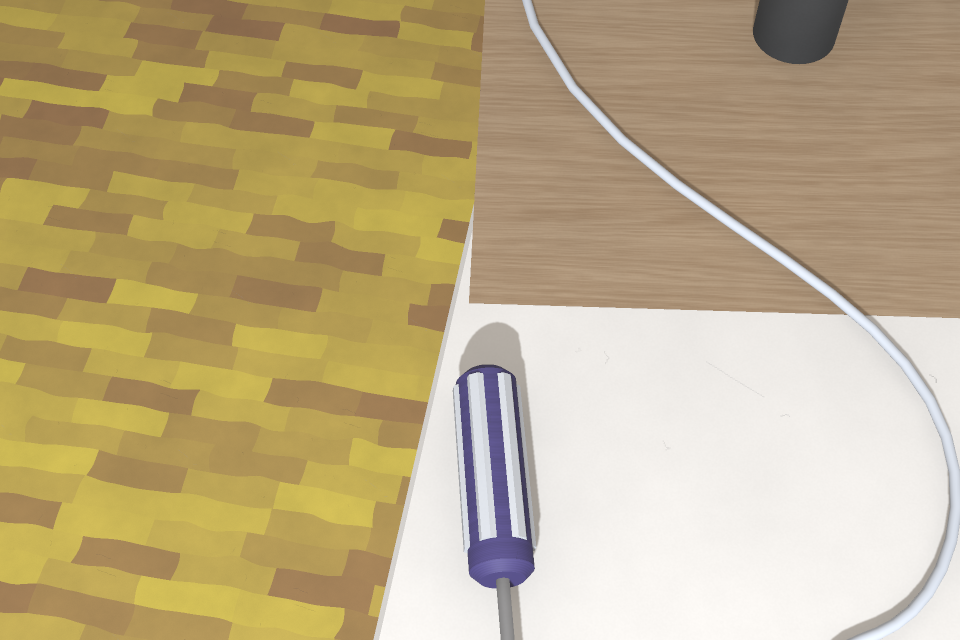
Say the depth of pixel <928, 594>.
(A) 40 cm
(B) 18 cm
(A) 40 cm
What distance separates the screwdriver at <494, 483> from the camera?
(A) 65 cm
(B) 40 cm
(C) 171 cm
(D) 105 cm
(B) 40 cm
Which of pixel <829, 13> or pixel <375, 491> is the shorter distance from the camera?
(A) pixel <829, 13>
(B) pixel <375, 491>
(A) pixel <829, 13>
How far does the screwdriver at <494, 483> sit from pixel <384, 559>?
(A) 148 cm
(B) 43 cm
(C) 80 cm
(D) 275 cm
(C) 80 cm
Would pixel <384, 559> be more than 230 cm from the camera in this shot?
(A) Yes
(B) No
(B) No
